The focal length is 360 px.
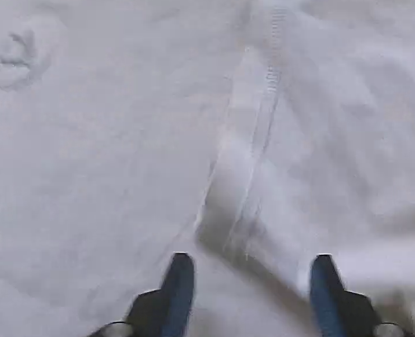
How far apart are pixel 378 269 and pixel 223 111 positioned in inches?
3.11

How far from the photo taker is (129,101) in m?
0.134

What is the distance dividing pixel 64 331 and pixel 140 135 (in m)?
0.079

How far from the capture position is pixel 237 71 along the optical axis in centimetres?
13.4

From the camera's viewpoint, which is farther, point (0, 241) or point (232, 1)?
point (232, 1)

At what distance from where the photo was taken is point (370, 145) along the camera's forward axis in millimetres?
111

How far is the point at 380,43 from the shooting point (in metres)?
0.126

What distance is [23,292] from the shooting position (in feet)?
0.388

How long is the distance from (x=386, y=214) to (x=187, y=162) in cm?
7.1

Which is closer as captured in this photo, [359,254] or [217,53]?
[359,254]

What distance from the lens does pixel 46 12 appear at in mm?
147

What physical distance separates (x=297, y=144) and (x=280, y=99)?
18 millimetres

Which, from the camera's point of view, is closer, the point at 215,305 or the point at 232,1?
the point at 215,305

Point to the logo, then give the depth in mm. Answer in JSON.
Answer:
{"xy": [19, 56], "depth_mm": 142}

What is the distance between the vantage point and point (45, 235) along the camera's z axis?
12.3 cm

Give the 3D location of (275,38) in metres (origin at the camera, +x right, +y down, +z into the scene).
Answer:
(0.026, -0.053, 0.135)

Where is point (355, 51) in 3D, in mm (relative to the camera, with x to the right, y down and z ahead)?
(58, -47, 127)

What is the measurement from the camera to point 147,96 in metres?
0.134

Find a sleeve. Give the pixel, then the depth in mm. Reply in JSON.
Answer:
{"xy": [399, 102], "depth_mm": 115}
